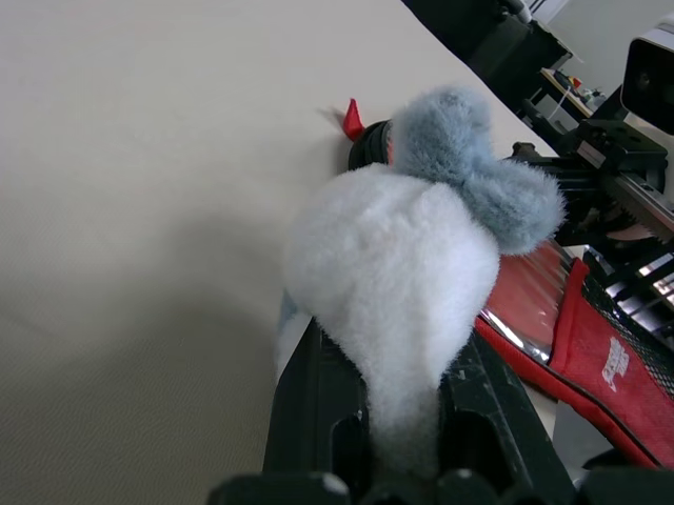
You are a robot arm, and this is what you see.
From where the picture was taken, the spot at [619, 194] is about 195 mm away.
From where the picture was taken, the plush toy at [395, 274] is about 66 mm away.
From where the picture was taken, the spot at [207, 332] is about 125 mm away.
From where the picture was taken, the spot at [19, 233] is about 109 mm away.
